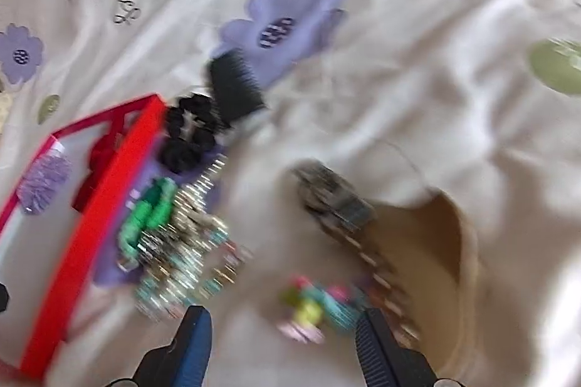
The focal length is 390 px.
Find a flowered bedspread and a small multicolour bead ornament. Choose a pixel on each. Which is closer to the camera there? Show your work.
Flowered bedspread: pixel (505, 0), depth ≈ 25.7 cm
Small multicolour bead ornament: pixel (338, 305), depth ≈ 16.9 cm
Comparison: 16.9 < 25.7
Closer: small multicolour bead ornament
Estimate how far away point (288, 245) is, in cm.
22.6
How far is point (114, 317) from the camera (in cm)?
25.1
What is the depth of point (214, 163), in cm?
31.1
